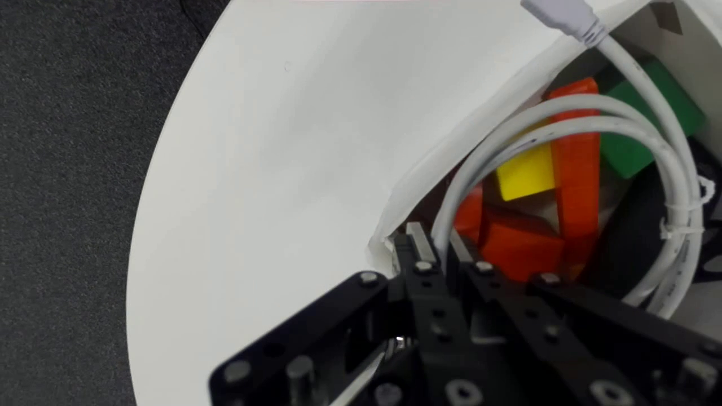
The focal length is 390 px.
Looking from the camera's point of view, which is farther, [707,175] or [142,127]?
[142,127]

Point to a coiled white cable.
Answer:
(465, 175)

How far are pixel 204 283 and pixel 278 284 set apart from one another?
2.98 inches

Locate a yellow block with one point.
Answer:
[527,171]

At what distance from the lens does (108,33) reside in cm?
108.0

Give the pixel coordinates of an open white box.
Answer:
(451, 150)

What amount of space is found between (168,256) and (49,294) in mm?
1456

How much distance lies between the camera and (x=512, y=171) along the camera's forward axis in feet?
0.793

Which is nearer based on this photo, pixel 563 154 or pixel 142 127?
pixel 563 154

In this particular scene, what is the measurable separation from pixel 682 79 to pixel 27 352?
2.120 meters

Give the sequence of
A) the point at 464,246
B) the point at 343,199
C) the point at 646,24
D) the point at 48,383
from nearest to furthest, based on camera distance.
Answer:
the point at 464,246
the point at 646,24
the point at 343,199
the point at 48,383

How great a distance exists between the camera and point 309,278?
35.2 cm

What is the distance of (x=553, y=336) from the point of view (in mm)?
87

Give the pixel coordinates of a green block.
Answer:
(648, 113)

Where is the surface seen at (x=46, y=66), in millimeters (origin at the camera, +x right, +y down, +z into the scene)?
(-915, -405, 1146)

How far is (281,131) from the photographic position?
31.4cm

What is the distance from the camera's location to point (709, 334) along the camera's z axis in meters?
0.227

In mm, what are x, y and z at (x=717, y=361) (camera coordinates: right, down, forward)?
(80, 35, 85)

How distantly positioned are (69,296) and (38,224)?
283 mm

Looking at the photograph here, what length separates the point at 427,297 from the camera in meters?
0.106

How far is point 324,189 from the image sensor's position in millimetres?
322
